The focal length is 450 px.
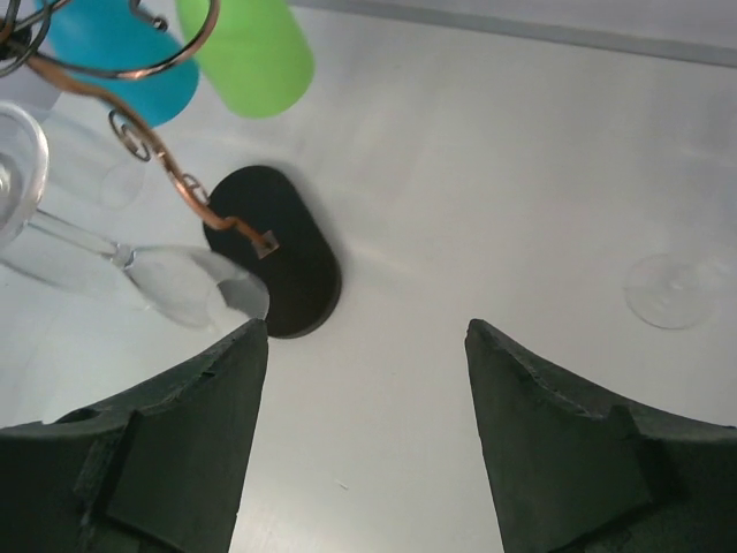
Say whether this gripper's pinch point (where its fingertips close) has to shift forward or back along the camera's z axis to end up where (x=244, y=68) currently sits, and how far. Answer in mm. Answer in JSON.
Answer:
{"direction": "forward", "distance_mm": 162}

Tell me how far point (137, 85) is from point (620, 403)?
0.377 metres

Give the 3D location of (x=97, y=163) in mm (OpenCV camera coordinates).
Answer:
(-387, -159, 626)

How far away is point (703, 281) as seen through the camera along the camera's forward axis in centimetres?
40.0

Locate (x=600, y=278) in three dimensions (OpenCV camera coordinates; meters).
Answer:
(0.215, 0.002, 0.422)

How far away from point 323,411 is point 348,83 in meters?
0.395

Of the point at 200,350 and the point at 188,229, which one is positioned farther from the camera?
the point at 188,229

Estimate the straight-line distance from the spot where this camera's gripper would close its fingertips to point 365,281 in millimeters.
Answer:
328

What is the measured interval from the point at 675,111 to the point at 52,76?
530mm

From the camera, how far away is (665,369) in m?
0.386

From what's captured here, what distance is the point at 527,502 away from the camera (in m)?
0.093

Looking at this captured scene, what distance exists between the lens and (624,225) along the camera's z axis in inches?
16.97

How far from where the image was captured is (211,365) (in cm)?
10.1

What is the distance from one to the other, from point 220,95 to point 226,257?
208 millimetres

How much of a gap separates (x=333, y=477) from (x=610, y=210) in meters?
0.373

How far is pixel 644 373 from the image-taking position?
1.276 ft

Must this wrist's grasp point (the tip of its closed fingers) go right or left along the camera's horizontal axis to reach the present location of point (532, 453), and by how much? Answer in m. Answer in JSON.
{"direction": "right", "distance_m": 0.034}

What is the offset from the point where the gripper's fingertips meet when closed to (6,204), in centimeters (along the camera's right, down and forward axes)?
(-13.7, -4.4, 2.0)

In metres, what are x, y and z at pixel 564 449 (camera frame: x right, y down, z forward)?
(0.033, 0.030, 0.076)

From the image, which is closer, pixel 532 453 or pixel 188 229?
pixel 532 453

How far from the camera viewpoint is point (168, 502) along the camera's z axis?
0.241 ft

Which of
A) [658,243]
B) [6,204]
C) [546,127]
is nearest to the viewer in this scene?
[6,204]

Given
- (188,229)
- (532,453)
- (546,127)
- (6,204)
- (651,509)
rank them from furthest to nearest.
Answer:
1. (188,229)
2. (546,127)
3. (6,204)
4. (532,453)
5. (651,509)

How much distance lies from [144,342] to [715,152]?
2.084ft

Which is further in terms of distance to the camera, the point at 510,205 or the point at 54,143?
the point at 54,143

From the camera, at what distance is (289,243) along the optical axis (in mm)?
493

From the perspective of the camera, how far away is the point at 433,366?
0.434m
